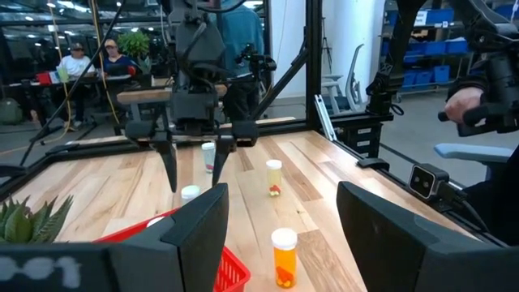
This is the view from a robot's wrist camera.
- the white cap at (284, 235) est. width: 2.6 cm
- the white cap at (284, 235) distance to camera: 27.5 cm
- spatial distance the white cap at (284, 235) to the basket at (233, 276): 6.4 cm
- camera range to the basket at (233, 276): 25.0 cm
